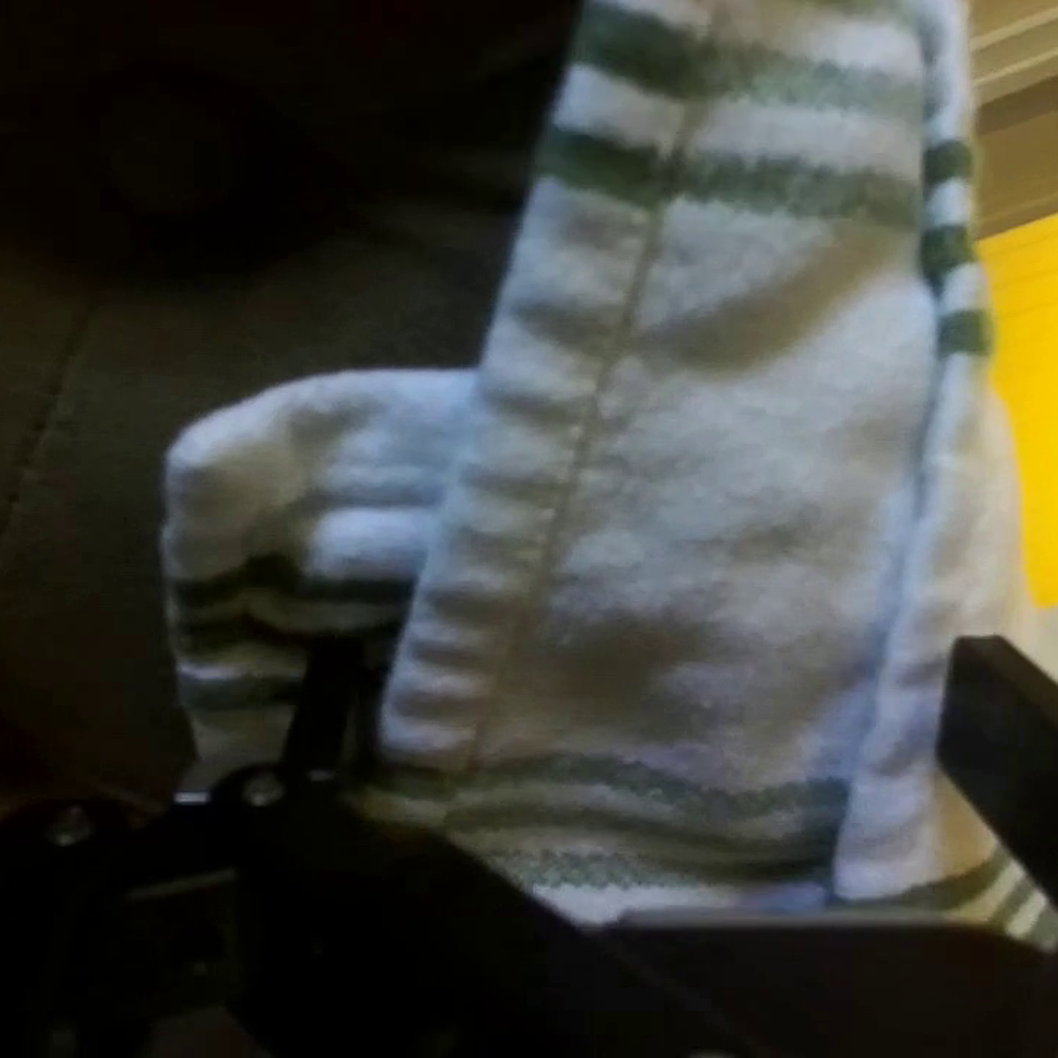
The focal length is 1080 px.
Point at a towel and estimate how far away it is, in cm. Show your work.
Pixel: (664, 526)
Endpoints: (167, 520), (1010, 452)
Span in pixels = √((1010 - 167)² + (520 - 452)²) = 846 px
Physical span ≈ 12.1 cm
Distance = focal length · physical span / span in pixels = 1080 · 12.1 / 846 = 15.4 cm
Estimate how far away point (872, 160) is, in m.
0.14
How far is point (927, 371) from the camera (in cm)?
14.9
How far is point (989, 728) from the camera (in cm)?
14.7
